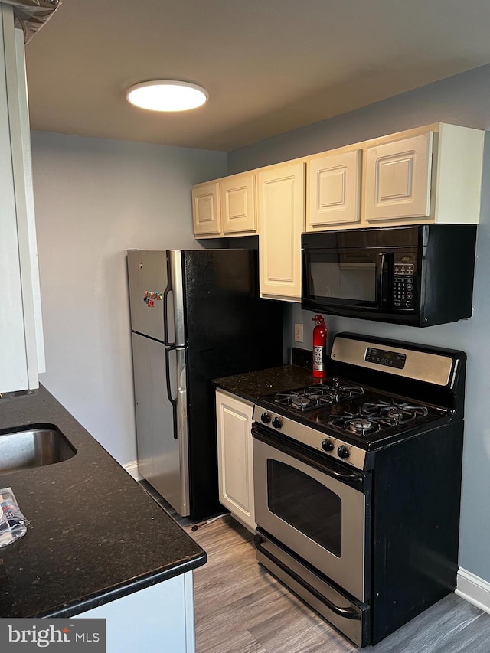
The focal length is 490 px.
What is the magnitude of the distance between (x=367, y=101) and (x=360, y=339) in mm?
1196

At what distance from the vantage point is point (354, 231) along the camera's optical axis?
214cm

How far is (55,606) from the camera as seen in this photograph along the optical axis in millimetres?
1001

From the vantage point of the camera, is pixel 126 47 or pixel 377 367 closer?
pixel 126 47

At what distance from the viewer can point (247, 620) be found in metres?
2.20

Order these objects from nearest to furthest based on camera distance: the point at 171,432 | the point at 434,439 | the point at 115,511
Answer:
the point at 115,511
the point at 434,439
the point at 171,432

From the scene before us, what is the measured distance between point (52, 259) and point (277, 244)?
1.46 meters

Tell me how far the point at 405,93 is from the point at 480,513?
1959 millimetres

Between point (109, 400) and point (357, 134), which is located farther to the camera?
point (109, 400)

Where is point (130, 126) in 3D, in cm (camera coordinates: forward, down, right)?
(281, -116, -66)

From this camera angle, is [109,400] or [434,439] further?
[109,400]

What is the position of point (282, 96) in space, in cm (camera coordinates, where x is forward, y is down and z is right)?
(229, -108, 18)

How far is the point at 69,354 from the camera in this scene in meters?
3.18

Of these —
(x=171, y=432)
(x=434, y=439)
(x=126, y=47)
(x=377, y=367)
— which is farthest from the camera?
(x=171, y=432)

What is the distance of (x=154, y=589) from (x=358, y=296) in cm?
146

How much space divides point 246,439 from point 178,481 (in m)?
0.62

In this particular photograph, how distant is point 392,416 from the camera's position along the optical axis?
211 cm

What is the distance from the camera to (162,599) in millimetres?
1148

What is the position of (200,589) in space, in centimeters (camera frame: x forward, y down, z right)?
(241, 131, -22)

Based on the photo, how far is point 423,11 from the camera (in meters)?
1.48

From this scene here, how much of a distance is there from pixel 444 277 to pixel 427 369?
0.47 m

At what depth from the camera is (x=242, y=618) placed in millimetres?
2211

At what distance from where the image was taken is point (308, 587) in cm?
221
